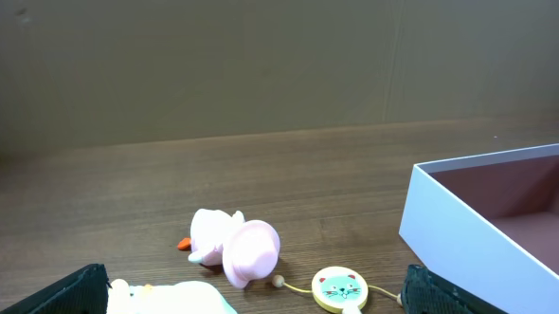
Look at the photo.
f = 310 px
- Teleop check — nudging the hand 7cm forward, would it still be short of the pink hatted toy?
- Yep.
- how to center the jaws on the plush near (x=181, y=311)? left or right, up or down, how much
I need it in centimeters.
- Left: 5.1cm; down: 10.7cm.
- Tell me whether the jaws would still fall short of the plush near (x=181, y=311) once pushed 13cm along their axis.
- Nope.
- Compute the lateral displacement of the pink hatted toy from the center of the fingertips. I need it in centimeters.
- Left: 2.1cm.
